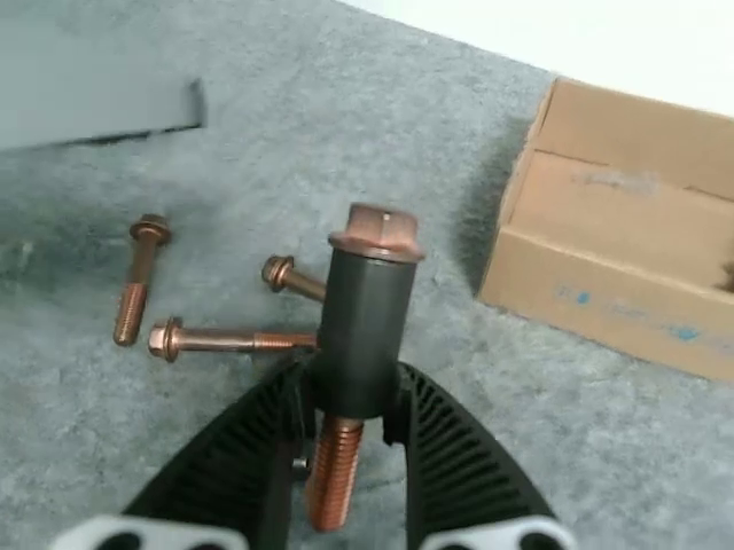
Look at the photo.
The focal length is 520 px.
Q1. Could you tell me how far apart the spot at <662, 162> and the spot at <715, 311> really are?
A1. Somewhere around 15.2 cm.

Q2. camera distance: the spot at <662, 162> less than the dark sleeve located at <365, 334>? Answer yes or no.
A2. No

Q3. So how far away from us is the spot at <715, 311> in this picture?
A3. 21.6 cm from the camera.

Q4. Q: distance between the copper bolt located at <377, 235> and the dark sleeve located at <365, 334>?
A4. They're about 2.1 cm apart.

